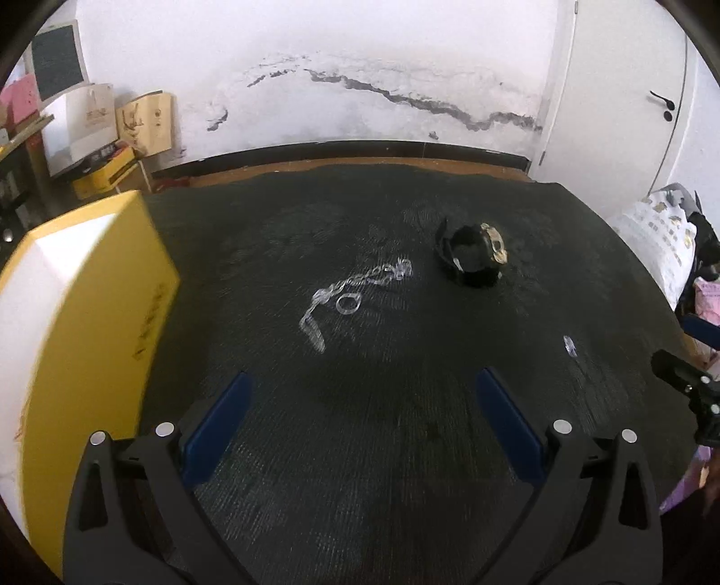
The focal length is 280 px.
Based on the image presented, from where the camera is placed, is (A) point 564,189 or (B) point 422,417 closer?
(B) point 422,417

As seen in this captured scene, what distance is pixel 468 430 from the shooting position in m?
0.165

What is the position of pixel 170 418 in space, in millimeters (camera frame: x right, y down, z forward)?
(-142, 95, 154)

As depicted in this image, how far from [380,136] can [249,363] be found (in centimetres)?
153.8

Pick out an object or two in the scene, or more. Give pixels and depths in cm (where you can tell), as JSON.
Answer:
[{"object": "small clear ring", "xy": [346, 304]}, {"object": "black wristwatch", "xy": [472, 256], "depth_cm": 24.9}, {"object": "silvery chain", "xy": [321, 295]}, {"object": "yellow box", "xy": [90, 315]}]

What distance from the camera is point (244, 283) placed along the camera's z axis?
24.1 cm

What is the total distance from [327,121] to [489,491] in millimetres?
1583

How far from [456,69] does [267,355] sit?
5.500 feet

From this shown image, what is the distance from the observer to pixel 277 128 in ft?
4.141

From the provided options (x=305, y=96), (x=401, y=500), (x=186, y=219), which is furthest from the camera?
(x=305, y=96)

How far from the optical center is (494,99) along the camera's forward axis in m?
1.235

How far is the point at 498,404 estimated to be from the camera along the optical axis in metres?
0.087

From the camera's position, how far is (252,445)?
0.500 ft

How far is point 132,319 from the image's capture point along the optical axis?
0.157 m

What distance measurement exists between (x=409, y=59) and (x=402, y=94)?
22.0 centimetres

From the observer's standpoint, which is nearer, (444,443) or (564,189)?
(444,443)

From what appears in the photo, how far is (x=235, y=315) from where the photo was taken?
21.8cm

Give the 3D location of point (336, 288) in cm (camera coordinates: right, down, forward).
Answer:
(-2.1, -0.3, 24.2)
